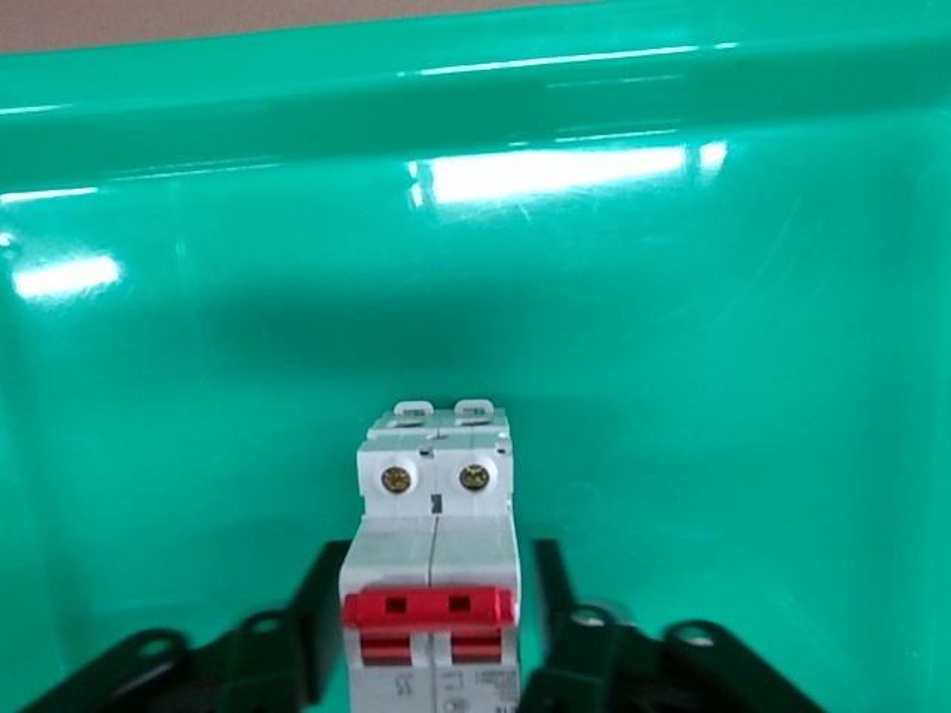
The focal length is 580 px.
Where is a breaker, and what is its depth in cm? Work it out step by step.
Position in the image: (431, 580)
Endpoints: (348, 556), (517, 556)
Size in pixels = 517 - 348 = 169 px
Actual size ~ 3.5 cm
Distance = focal length * actual size / size in pixels = 580 * 3.5 / 169 = 12.0 cm
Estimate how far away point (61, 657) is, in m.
0.189
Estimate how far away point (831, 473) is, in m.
0.173
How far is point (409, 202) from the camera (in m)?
0.160
